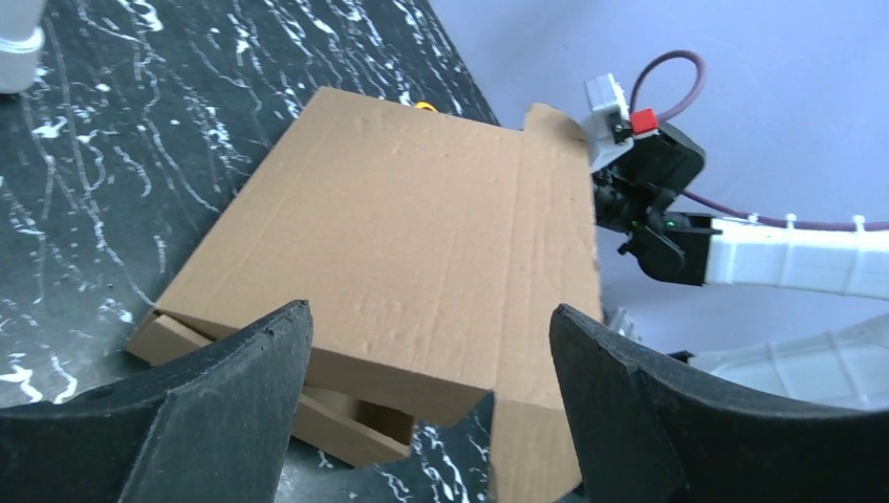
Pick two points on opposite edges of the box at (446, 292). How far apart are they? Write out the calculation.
Real size ≈ 24.2 cm
Endpoints: (189, 260), (600, 312)
Size in the image = √((600 − 189)² + (312 − 260)²) = 414 px
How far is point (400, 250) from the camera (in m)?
0.285
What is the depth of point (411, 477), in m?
0.373
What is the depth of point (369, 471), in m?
0.348
